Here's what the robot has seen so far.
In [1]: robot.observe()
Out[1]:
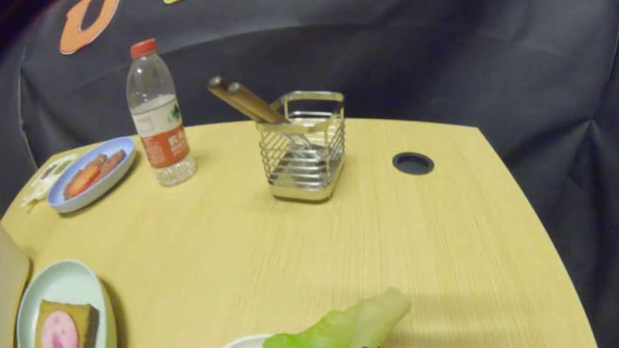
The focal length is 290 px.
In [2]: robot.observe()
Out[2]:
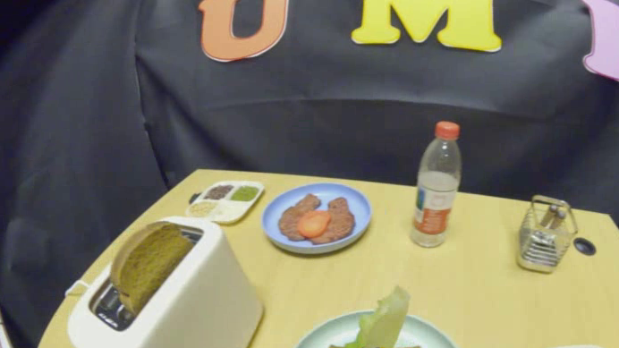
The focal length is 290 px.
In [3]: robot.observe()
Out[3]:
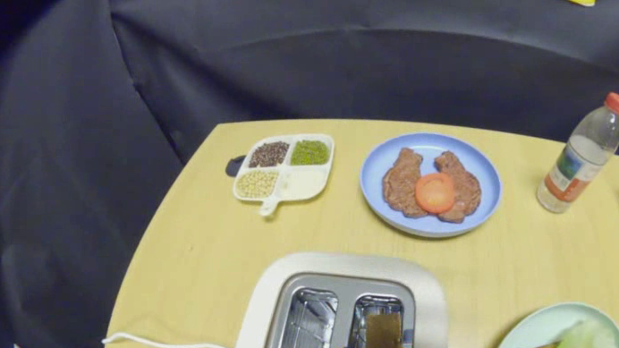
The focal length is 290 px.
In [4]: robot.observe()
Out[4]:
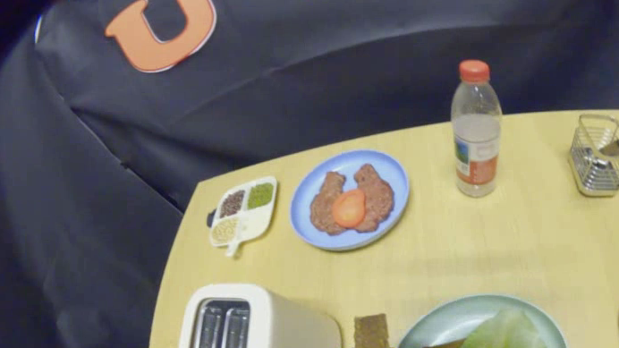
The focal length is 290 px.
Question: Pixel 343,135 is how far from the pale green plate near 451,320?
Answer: 22.4 in

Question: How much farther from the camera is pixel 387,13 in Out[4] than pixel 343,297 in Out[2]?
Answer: 5.0 in

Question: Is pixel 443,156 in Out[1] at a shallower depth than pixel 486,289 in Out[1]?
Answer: no

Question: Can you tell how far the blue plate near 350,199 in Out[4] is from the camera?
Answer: 17.6 in

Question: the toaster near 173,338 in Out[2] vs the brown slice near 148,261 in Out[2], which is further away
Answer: the brown slice

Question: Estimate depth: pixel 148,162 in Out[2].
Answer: 38.6 in

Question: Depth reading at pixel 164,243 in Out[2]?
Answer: 9.8 in

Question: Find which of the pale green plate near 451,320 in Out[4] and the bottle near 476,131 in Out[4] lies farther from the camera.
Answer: the bottle

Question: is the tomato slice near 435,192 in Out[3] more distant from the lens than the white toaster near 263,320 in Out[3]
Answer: yes

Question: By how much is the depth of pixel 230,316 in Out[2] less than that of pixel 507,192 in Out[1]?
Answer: 2.2 in

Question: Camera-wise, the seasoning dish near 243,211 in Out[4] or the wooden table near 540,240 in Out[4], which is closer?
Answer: the wooden table

